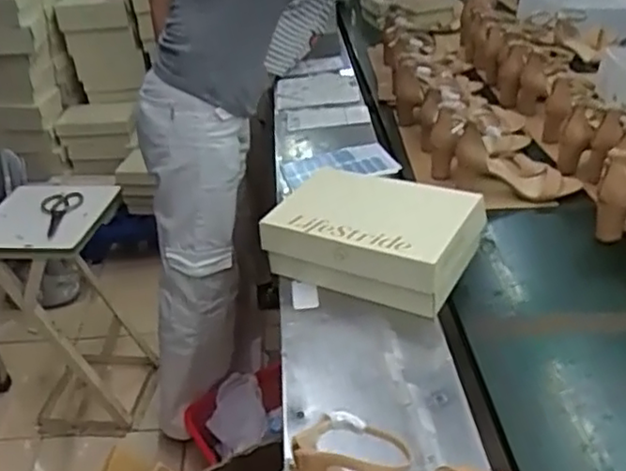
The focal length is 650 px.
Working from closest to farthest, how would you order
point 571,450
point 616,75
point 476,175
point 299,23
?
point 571,450
point 476,175
point 616,75
point 299,23

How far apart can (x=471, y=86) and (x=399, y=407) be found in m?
1.297

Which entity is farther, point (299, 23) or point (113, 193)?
point (299, 23)

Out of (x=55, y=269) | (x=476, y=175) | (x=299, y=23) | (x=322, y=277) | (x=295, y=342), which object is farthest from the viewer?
(x=55, y=269)

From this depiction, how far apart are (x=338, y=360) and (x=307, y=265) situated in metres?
0.181

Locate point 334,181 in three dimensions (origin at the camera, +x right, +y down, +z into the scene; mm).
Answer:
(37, -92, 1107)

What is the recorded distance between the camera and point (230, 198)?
1402mm

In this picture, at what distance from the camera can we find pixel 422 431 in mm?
774

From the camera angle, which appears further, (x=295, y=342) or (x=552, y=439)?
(x=295, y=342)

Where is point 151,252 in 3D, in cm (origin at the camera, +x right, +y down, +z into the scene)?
(-68.3, 7.1, 270.8)

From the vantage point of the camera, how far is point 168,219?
56.27 inches

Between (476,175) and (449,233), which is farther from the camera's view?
(476,175)

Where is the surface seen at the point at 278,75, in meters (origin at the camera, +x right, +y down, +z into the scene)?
(-0.108, -0.493, 1.987)

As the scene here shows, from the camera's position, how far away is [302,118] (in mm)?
1727

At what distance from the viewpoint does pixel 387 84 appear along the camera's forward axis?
2018mm

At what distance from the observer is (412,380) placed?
0.856m

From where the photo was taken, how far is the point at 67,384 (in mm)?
1916

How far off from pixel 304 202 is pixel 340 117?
679 millimetres

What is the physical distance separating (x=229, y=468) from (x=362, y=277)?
0.392 metres

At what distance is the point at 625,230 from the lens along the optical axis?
1180mm

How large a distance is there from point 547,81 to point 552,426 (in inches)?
45.33

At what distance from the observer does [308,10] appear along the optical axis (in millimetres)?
2075

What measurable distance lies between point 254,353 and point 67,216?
656mm
